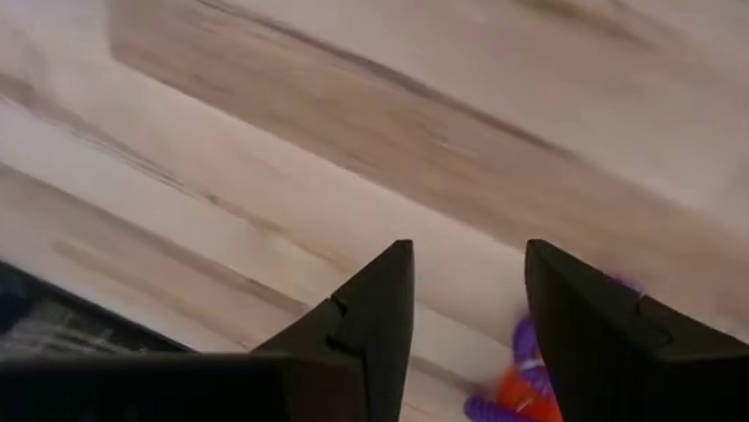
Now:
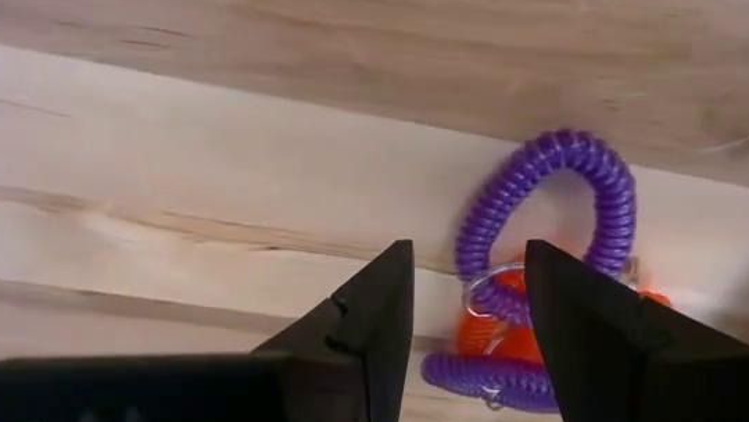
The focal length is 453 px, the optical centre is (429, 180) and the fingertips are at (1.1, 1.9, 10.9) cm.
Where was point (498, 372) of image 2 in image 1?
out of view
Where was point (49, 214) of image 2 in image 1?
[256, 230]
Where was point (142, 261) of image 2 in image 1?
[297, 272]
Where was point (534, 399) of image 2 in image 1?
out of view
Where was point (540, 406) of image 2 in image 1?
out of view
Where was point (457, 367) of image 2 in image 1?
[493, 412]
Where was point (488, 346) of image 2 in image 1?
[517, 405]
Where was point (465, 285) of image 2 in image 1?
[512, 357]
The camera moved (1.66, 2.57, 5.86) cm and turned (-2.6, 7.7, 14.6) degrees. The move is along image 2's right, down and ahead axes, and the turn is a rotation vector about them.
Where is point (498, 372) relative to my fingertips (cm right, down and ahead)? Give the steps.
Same point in image 1: out of view, so can't triangulate
Estimated depth ≈ 15.1 cm
Right of the camera = (x - centre x) · depth / focal length = (498 - 429) · 15.1 / 453 = 2.3 cm
Down from the camera = (y - centre y) · depth / focal length = (372 - 180) · 15.1 / 453 = 6.4 cm
Offset = (right, down, depth) - fingertips = (2.3, 6.4, 15.1) - (1.1, 1.9, 10.9) = (1.2, 4.5, 4.2) cm
Would closing now pinch that exact spot? no
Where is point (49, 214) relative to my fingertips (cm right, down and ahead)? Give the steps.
Same point in image 1: (256, 230)
Lens distortion: small
Without the rotation = (256, 230) rotated by (2.6, -7.7, -14.6) degrees = (201, 264)
Shift in x = 201 - 49 = 152 px
Pixels from centre = 201 - 429 = -228 px
Depth = (focal length · move right - pixels from centre · move ahead) / shift = (453 · 1.66 - (-228) · 5.86) / 152 = (751.98 - (-1336.08)) / 152 = 2088.06 / 152 = 13.7 cm
Right of the camera = (x - centre x) · depth / focal length = (49 - 429) · 13.7 / 453 = -11.5 cm
Down from the camera = (y - centre y) · depth / focal length = (214 - 180) · 13.7 / 453 = 1.0 cm
Offset = (right, down, depth) - fingertips = (-11.5, 1.0, 13.7) - (1.1, 1.9, 10.9) = (-12.6, -0.9, 2.8) cm
Would closing now pinch that exact spot? no
